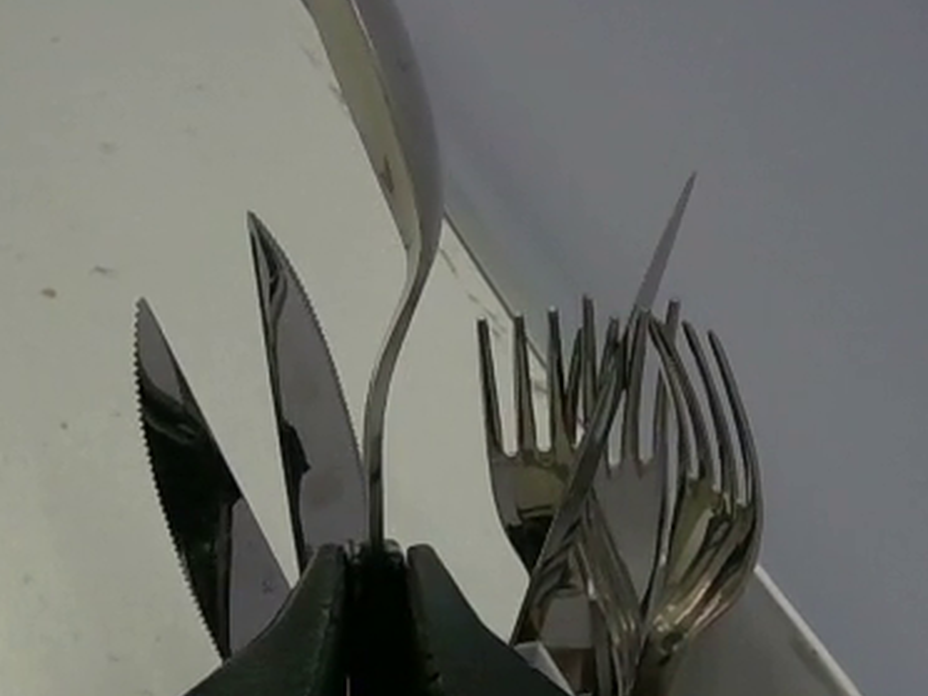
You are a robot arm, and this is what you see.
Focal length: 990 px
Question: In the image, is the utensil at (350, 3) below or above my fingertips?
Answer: above

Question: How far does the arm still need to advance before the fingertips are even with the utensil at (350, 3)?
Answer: ~4.2 centimeters

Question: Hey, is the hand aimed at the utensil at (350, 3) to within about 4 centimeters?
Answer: no

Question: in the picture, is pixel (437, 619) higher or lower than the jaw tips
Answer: lower

